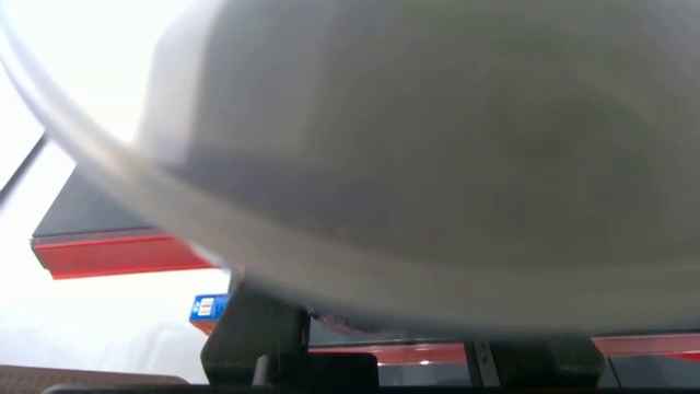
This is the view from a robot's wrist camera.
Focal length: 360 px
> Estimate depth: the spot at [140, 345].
1.158 meters.
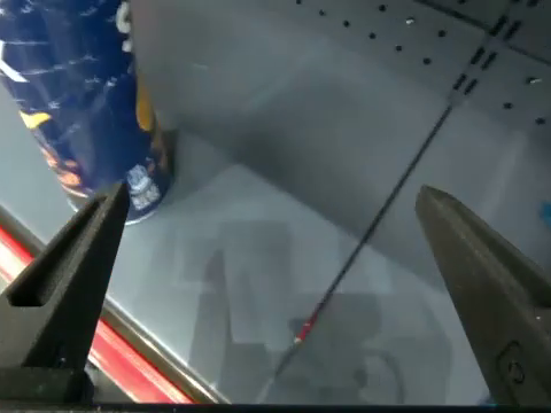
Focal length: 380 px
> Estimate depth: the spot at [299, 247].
0.253 meters.
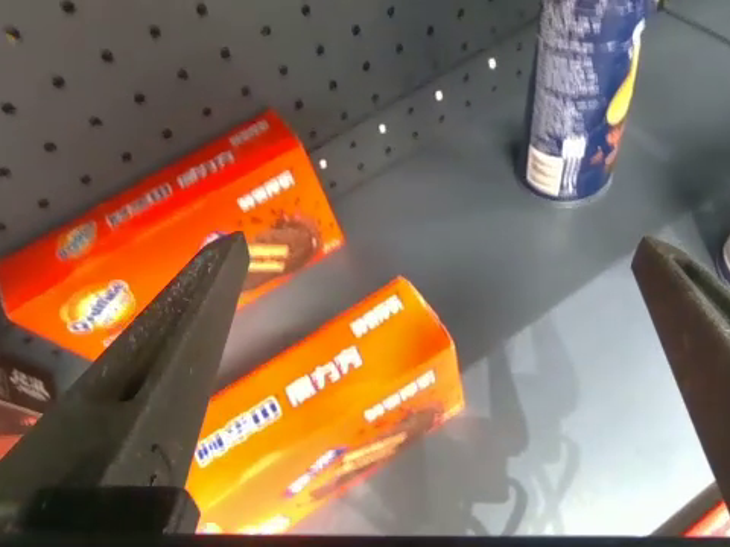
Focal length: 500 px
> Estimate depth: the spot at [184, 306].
0.094 meters.
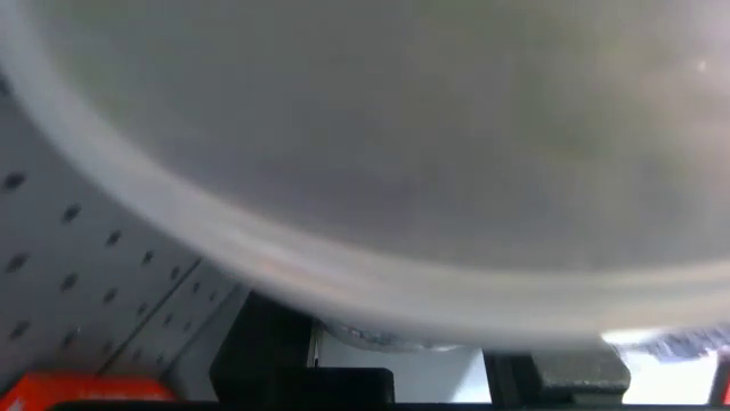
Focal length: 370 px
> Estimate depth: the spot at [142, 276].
0.203 meters.
